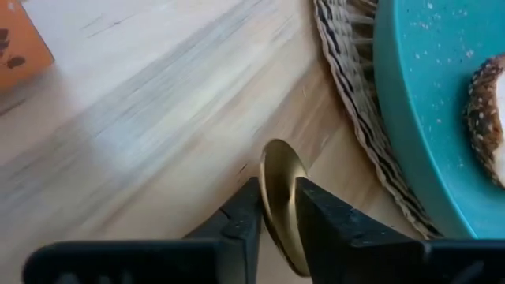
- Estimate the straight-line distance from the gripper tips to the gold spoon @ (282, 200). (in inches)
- About 0.5in.
